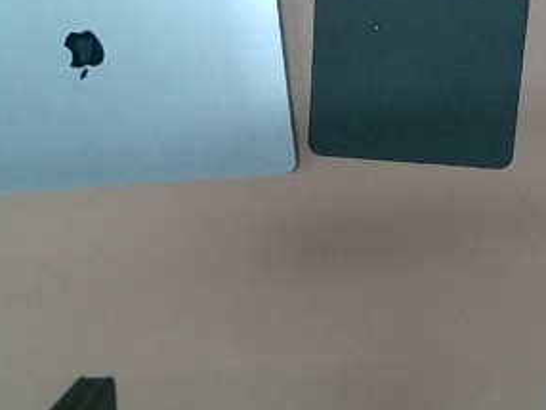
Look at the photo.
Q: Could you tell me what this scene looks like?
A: A silver laptop with an apple logo and a flat, dark rectangular item lie side by side at the top of a plain tan surface. Most of the surface below them is empty, and a dark tip pokes in at the bottom left.
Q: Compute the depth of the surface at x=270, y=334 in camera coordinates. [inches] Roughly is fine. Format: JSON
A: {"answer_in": 26}
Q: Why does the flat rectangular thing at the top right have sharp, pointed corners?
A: Its visible corners are actually rounded, not sharp.
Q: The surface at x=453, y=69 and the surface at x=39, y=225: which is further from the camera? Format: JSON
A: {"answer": "surface at x=39, y=225"}
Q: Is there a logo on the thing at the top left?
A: Yes, there is.
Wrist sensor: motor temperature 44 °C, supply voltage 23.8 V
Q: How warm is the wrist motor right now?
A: The wrist motor is at 44 °C.
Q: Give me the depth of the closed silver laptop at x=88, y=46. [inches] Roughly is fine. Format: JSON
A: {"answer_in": 23}
